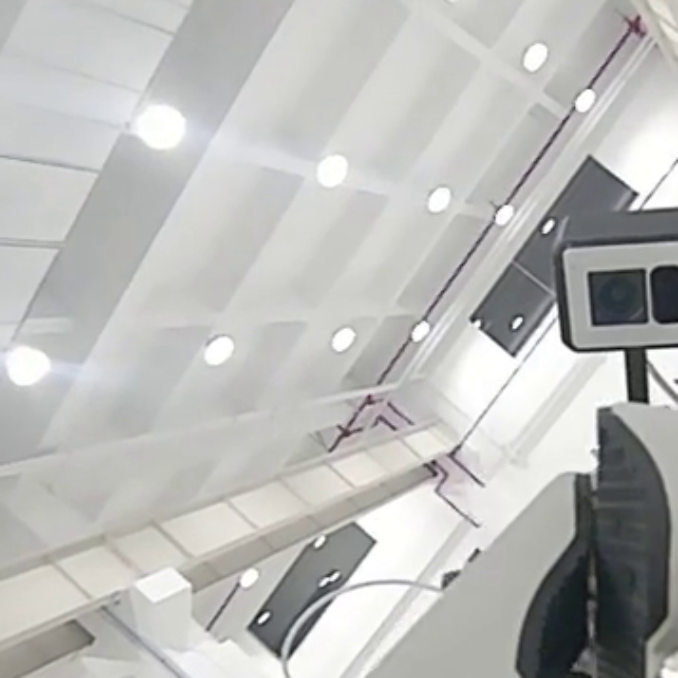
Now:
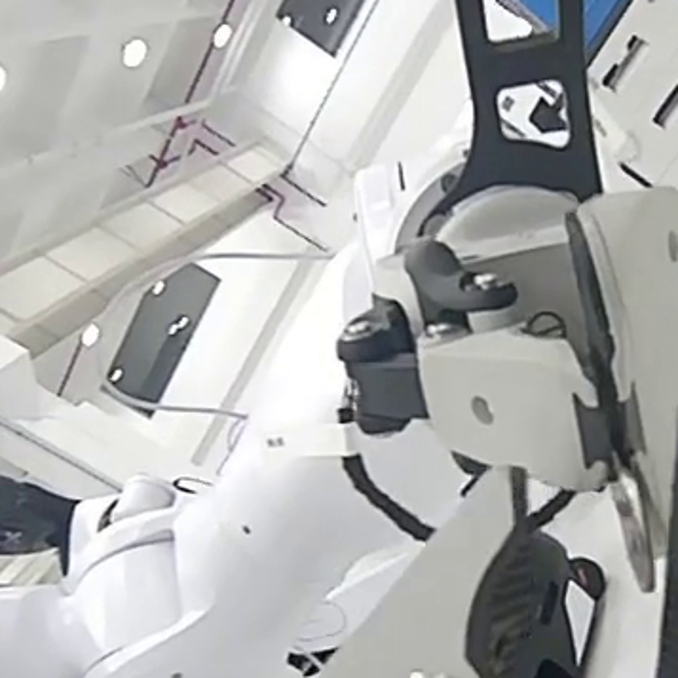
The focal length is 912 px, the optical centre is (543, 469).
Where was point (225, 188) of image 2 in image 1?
[396, 460]
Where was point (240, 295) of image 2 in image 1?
[391, 558]
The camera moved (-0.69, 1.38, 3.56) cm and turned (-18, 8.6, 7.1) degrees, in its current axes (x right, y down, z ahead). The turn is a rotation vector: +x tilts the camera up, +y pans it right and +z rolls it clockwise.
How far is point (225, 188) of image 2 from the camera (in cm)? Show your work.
Same point in image 1: (396, 460)
Lens distortion: small
With the camera's turn undone = (396, 460) rotated by (18, -8.6, -7.1) degrees = (219, 186)
Disparity in x = 219 − 225 = -6 px, too small to triangulate
Depth by eye ≈ 597.1 cm
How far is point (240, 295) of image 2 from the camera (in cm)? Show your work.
Same point in image 1: (391, 558)
Lens distortion: small
With the camera's turn undone = (391, 558) rotated by (18, -8.6, -7.1) degrees = (236, 295)
Disparity in x = 236 − 240 = -4 px, too small to triangulate
Depth by eye ≈ 585.2 cm
